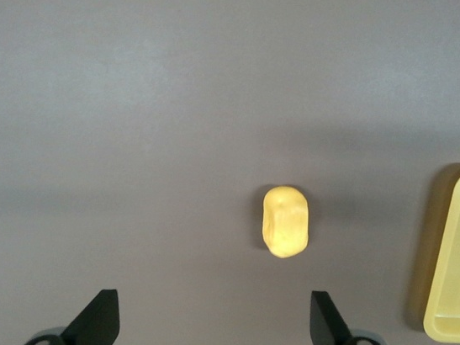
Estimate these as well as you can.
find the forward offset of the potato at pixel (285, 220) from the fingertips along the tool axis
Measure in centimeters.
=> 22.2
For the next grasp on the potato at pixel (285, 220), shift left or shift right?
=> right
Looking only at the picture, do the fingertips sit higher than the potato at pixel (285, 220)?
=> no
